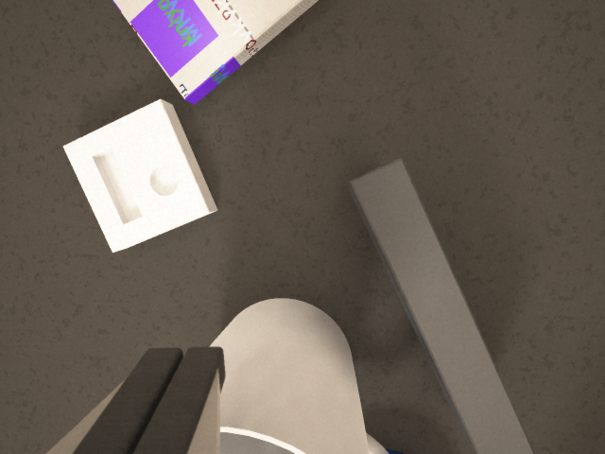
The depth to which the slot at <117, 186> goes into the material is 0.005 m.
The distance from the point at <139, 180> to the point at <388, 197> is 0.128 m.
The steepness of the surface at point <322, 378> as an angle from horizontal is 88 deg.
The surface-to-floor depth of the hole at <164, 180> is 0.004 m.
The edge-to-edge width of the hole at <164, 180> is 0.016 m.
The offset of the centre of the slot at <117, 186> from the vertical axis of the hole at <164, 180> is 0.026 m.
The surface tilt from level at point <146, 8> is 0 deg.
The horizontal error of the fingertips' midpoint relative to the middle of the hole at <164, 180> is 0.069 m.
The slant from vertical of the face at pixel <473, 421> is 90 deg.
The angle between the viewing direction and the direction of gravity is 10 deg.
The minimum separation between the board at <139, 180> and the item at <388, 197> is 0.072 m.
